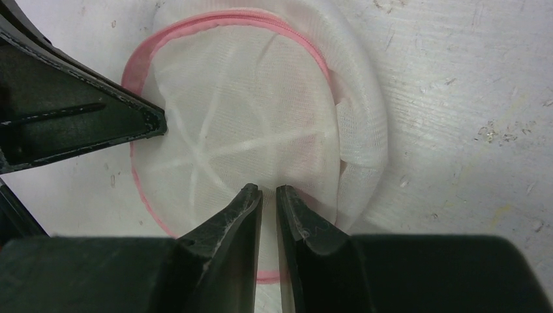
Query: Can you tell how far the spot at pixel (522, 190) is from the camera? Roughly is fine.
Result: Approx. 12 centimetres.
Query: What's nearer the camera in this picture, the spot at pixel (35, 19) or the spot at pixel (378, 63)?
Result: The spot at pixel (378, 63).
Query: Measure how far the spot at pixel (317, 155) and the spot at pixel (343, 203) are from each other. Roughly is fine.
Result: Approx. 3 centimetres.
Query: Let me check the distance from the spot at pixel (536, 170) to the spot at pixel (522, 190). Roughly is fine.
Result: Approx. 1 centimetre.
